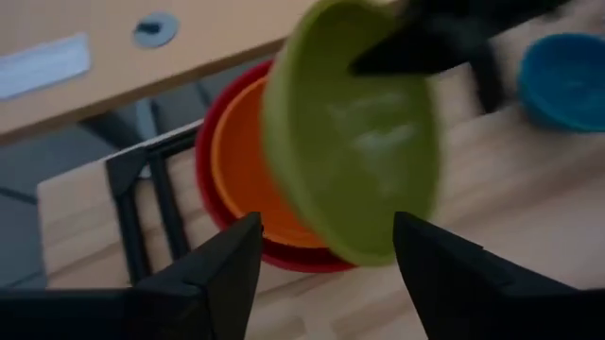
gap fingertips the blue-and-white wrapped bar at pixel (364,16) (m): No blue-and-white wrapped bar in this image
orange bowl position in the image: (239,162)
